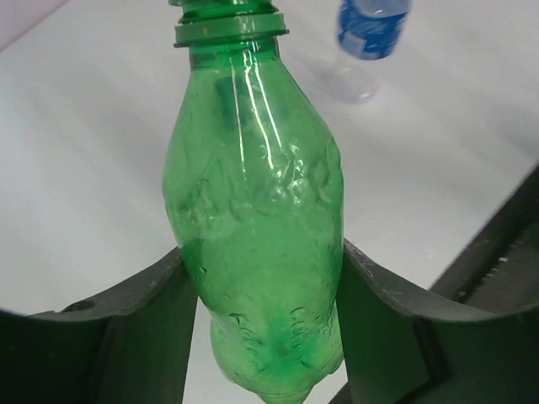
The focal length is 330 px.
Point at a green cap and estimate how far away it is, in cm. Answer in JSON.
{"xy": [208, 20], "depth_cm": 9.1}
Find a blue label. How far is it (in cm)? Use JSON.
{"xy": [369, 38], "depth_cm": 32.4}
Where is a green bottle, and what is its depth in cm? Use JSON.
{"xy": [253, 172], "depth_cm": 9.5}
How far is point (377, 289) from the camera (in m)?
0.09
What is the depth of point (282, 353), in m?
0.12
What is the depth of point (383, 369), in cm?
8.0
